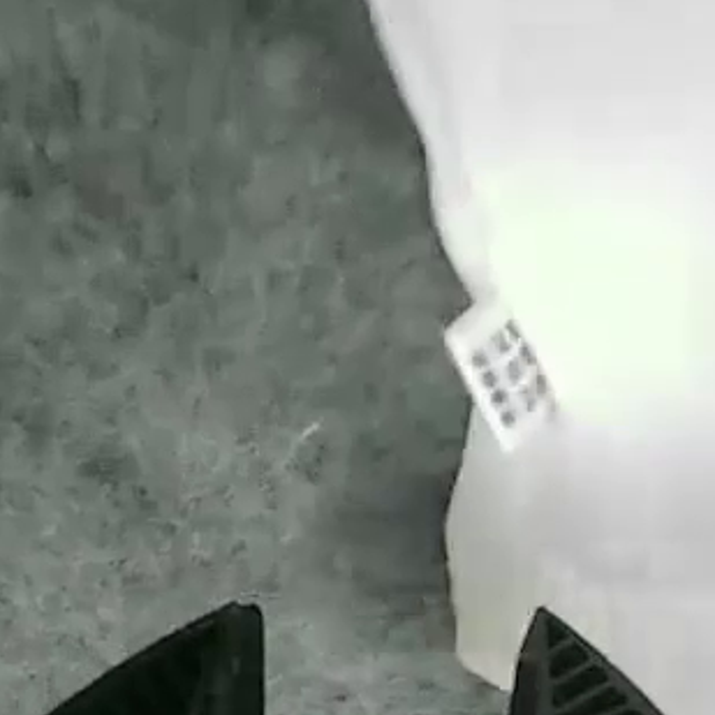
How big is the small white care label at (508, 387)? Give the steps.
Real span: about 1.8 cm
Edge pixels: (470, 310), (532, 434)
Span in pixels = sqrt((532 - 470)^2 + (434 - 310)^2) = 139 px
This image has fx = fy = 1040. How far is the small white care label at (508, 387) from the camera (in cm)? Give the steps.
Depth = focal length * real span / span in pixels = 1040 * 1.8 / 139 = 13.5 cm
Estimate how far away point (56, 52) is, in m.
0.113
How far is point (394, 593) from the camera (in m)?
0.143
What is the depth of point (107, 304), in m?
0.126
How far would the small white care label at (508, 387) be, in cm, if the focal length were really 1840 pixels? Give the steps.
Depth = focal length * real span / span in pixels = 1840 * 1.8 / 139 = 23.8 cm
